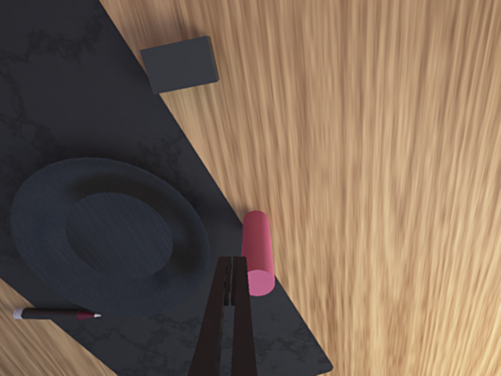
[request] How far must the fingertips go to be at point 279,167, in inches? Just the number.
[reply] 5
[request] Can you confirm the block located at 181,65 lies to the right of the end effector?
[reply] nope
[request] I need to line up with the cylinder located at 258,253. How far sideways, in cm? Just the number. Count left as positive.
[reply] -2
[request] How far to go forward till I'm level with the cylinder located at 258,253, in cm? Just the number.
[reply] 6
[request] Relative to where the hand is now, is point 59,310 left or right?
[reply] left
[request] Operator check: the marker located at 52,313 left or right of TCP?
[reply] left
